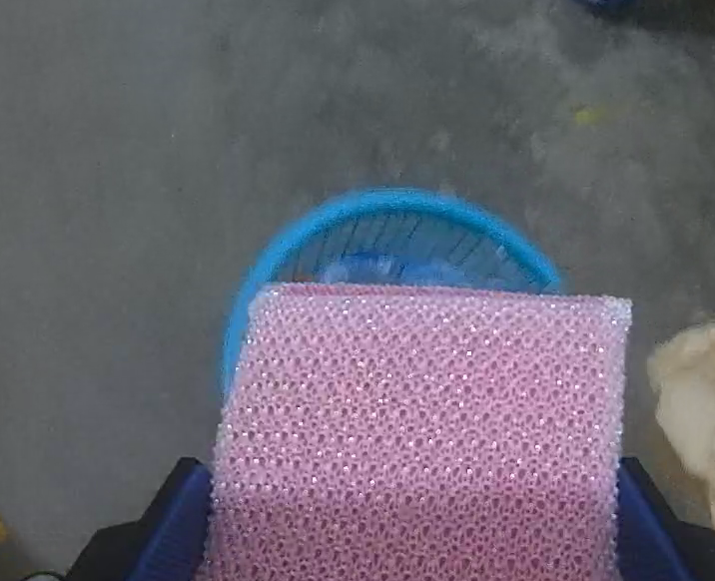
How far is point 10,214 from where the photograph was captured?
1.638 ft

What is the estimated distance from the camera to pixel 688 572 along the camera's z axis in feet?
0.237

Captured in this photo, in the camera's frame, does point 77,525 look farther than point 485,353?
Yes

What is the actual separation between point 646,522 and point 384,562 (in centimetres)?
4.4

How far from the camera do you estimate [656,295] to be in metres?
0.724

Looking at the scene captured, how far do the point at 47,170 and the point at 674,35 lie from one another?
1103mm

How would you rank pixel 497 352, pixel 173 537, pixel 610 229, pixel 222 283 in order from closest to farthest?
pixel 173 537
pixel 497 352
pixel 222 283
pixel 610 229

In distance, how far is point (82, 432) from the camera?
0.459 metres

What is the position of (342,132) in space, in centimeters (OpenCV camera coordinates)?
(-1.8, -16.9, 64.6)

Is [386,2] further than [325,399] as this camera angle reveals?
Yes

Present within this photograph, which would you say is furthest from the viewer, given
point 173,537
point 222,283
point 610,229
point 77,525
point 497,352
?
point 610,229

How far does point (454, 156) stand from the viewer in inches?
27.05

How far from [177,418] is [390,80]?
0.450m

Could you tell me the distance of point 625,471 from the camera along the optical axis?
0.100m

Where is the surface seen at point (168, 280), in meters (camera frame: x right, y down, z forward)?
(-0.168, -0.010, 0.529)

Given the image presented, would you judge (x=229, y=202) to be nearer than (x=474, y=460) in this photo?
No

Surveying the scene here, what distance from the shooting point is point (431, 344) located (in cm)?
11.6

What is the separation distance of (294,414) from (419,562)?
0.037 metres

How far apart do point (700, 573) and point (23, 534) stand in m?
0.488

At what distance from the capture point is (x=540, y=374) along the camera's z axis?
0.109m

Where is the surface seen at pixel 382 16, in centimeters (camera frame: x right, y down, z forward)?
(2.8, -35.2, 73.7)

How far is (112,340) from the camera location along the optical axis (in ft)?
1.622

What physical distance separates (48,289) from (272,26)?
1.282 ft
